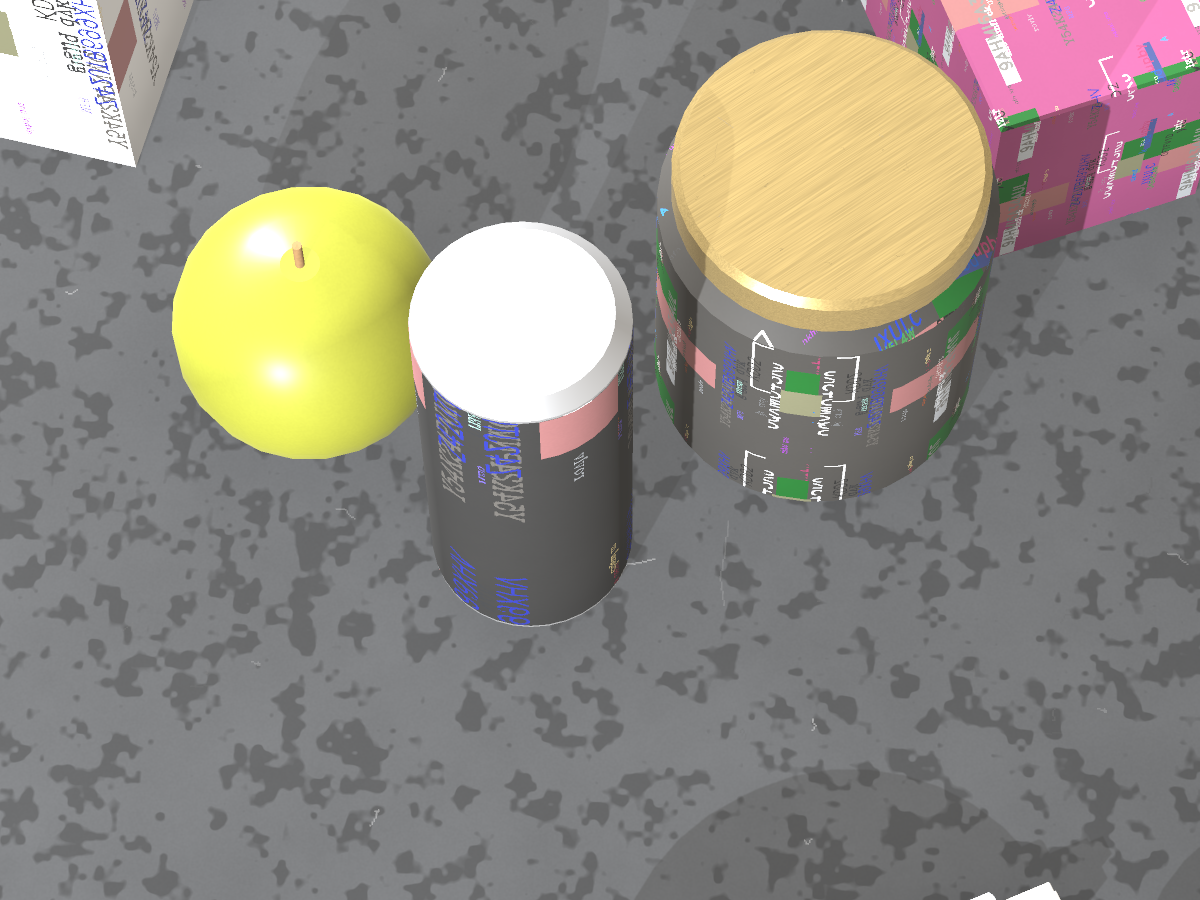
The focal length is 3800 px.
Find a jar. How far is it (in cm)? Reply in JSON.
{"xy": [822, 264], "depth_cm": 92.0}
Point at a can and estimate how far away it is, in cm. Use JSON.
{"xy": [526, 420], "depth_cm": 88.4}
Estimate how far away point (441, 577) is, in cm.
100.9
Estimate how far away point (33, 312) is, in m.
1.043
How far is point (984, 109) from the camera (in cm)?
99.0
